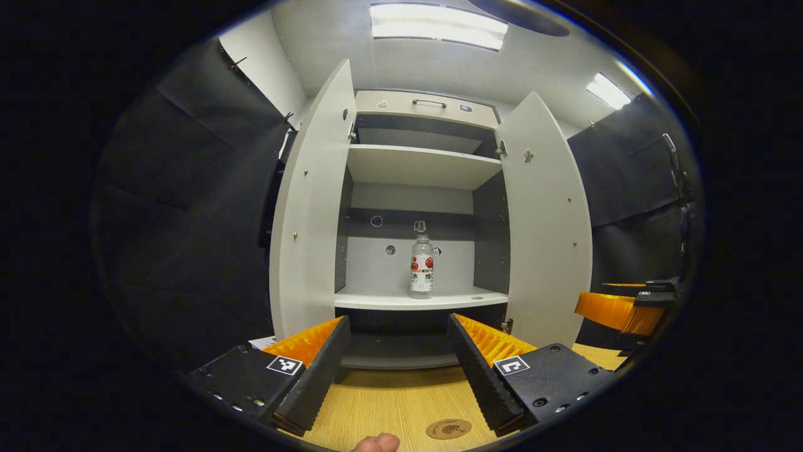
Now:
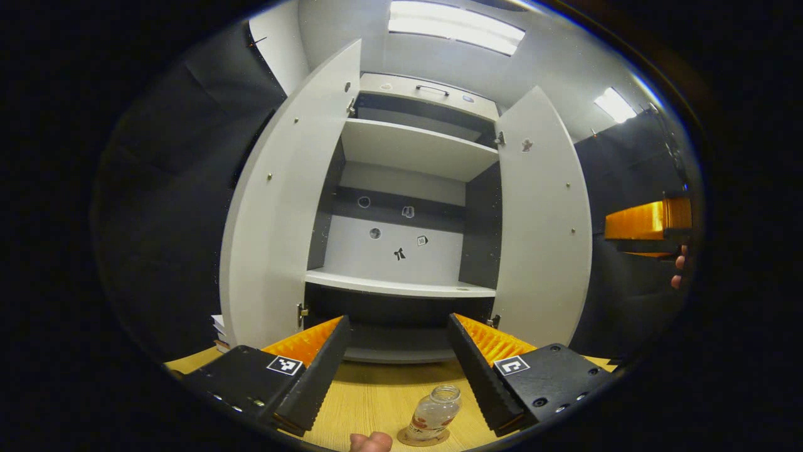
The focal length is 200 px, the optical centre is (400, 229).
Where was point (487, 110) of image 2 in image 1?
[485, 117]
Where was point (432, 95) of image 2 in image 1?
[429, 108]
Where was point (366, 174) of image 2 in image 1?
[374, 193]
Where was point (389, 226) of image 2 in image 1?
[403, 241]
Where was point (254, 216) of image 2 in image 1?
[290, 269]
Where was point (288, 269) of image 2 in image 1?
[321, 297]
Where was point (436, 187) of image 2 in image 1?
[444, 199]
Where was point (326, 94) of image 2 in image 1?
[328, 126]
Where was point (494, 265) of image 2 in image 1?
[505, 272]
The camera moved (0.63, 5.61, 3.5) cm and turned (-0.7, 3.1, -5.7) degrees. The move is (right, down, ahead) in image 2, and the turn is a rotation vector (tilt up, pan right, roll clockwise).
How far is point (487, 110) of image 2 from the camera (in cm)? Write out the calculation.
Same point in image 1: (485, 117)
Lens distortion: too large to triangulate
Estimated depth ≈ 58.4 cm
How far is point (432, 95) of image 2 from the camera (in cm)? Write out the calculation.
Same point in image 1: (429, 108)
Lens distortion: too large to triangulate
Estimated depth ≈ 55.8 cm
